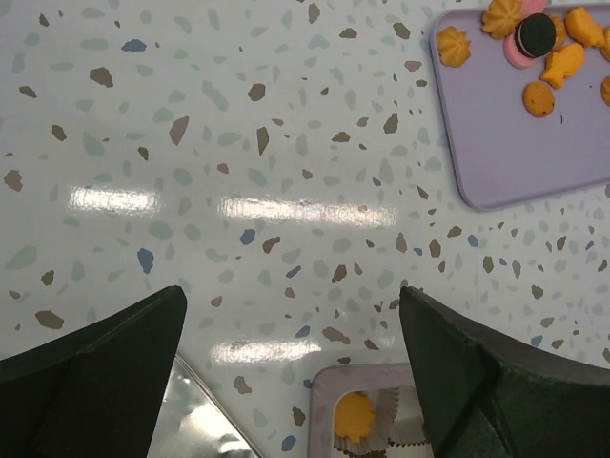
Question: 60 cm forward along the gripper axis — would that still leave it short of the pink cookie at (519, 61)? Return a boolean.
Answer: False

Question: What's the approach-axis offset to the pleated paper cup at (384, 400) from the fingertips (cm)? Number only.
Answer: 3.3

Question: Determine the axial distance between the fingertips and the orange cookie at (538, 99). Measure in cm. Number only.
Answer: 32.0

